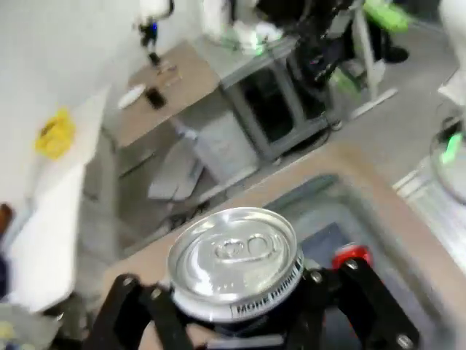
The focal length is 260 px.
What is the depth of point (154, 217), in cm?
178.9
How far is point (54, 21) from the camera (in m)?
1.737
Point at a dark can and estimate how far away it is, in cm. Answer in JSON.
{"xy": [235, 265], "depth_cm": 10.7}
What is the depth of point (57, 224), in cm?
78.0
